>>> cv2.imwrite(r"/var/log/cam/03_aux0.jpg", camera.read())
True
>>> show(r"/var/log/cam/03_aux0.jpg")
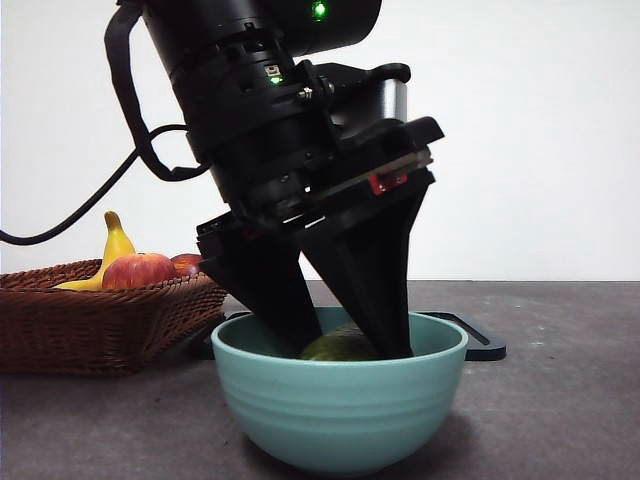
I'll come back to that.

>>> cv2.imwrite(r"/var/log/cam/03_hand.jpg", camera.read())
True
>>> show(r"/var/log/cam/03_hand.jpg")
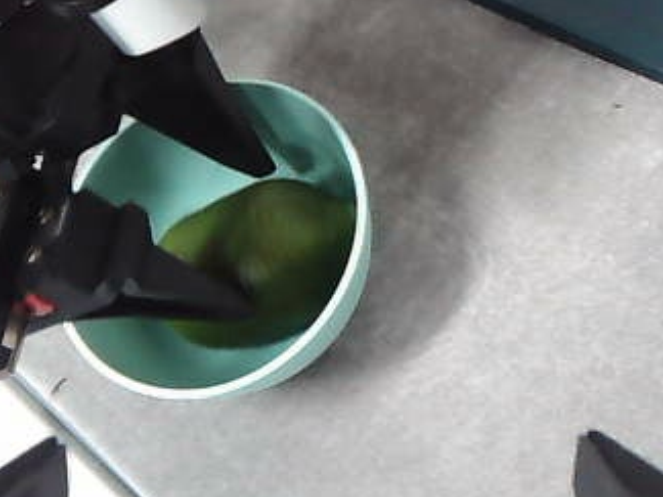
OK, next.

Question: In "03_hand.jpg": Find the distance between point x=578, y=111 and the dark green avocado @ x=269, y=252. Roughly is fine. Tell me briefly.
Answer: They're about 133 mm apart.

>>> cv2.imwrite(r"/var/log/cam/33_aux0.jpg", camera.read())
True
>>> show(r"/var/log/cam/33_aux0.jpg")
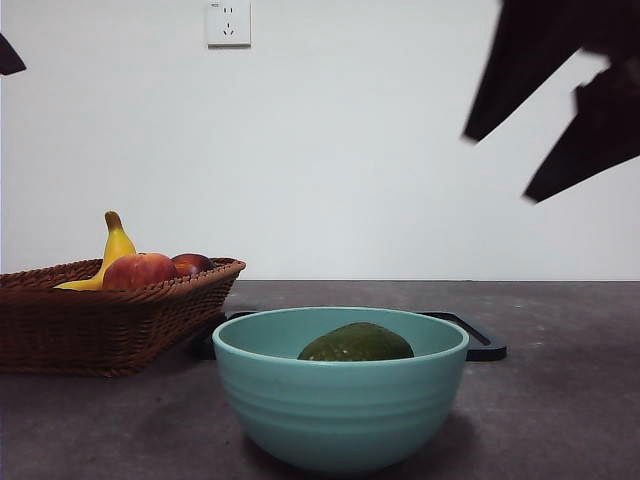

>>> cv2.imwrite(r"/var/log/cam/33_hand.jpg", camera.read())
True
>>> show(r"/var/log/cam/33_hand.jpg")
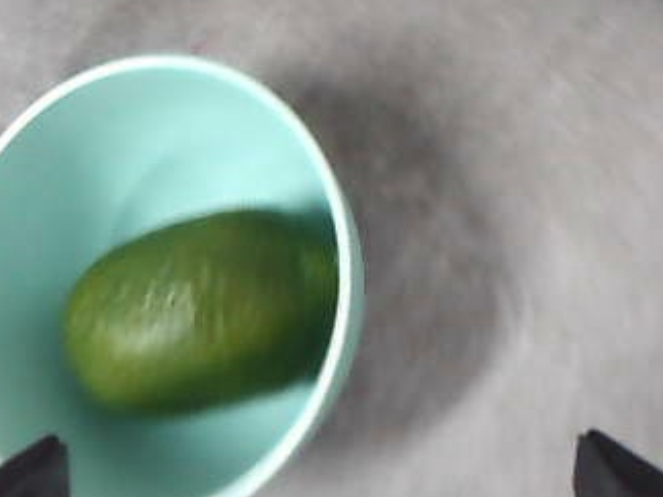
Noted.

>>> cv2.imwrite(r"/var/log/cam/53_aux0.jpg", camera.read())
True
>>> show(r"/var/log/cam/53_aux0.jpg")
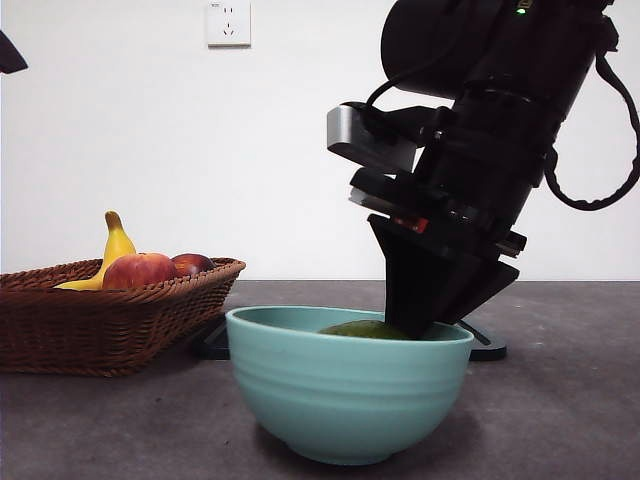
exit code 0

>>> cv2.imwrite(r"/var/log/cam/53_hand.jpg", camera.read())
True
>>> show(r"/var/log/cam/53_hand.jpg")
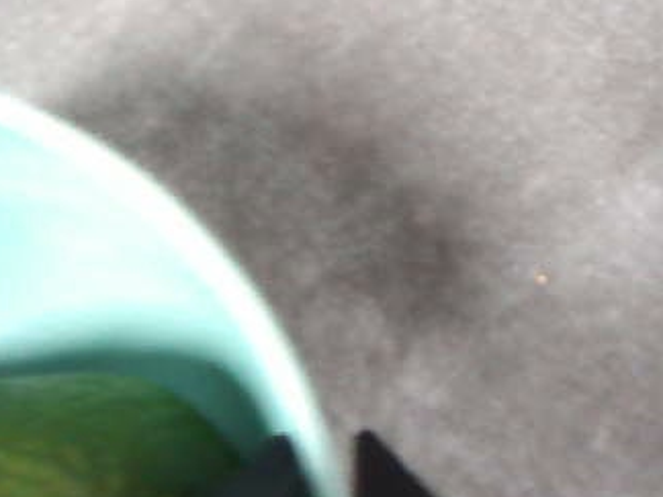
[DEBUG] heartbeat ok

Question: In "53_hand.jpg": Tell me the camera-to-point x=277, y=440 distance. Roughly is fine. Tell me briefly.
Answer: Somewhere near 119 mm.

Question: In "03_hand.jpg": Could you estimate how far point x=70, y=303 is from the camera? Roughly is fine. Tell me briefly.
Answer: The depth is 255 mm.

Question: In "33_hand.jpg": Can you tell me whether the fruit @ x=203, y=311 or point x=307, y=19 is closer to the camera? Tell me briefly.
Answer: The fruit @ x=203, y=311 sits closer.

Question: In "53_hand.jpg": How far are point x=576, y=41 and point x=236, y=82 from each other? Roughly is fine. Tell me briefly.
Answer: My estimate is 55 mm.

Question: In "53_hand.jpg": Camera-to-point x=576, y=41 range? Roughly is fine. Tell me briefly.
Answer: The depth is 146 mm.

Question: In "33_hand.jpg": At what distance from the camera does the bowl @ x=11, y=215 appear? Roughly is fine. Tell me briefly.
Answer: The camera is 262 mm from the bowl @ x=11, y=215.

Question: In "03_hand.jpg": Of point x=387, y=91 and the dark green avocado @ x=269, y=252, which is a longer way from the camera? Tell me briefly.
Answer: It would be point x=387, y=91.

